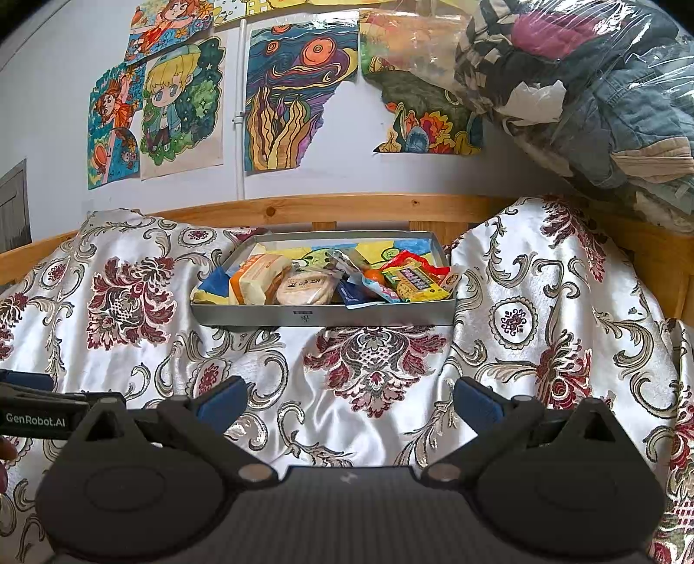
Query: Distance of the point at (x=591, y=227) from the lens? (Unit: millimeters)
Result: Maybe 393 millimeters.
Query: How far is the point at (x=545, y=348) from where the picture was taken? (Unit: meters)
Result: 0.271 meters, roughly.
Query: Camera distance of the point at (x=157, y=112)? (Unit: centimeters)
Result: 60.7 centimeters from the camera.
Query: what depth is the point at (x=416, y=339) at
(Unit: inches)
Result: Its depth is about 14.1 inches.
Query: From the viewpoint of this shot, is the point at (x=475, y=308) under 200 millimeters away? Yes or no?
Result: no
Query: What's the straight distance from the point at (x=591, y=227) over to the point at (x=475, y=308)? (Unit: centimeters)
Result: About 26.6 centimeters, straight-line.
